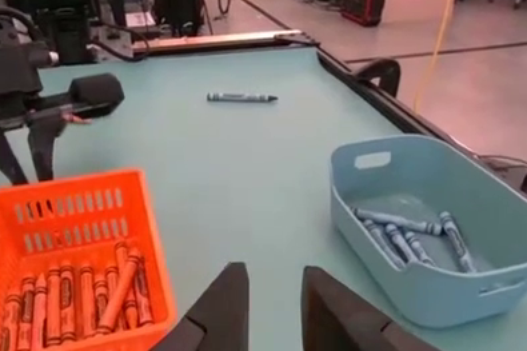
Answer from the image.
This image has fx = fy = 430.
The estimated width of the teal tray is 159 millimeters.
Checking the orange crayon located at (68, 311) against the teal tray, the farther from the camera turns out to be the teal tray.
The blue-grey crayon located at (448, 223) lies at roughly 334 millimeters from the camera.
